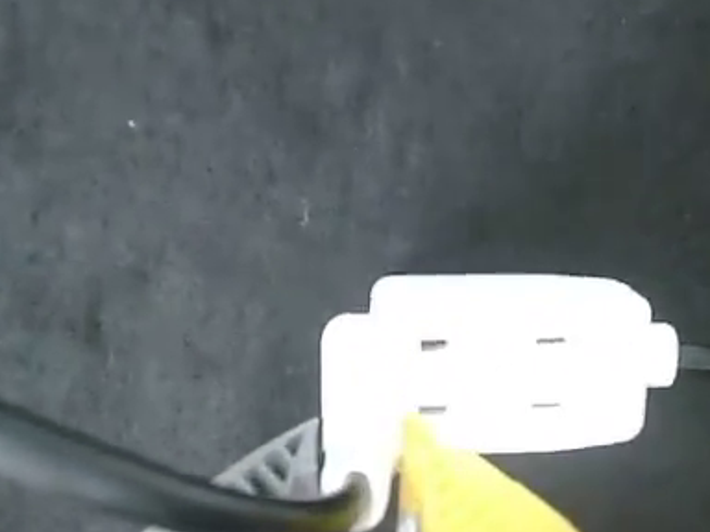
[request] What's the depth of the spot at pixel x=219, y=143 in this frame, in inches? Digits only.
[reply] 6.1
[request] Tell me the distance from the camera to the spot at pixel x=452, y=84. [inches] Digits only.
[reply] 6.0
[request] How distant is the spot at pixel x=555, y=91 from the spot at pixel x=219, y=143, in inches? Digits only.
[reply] 2.4
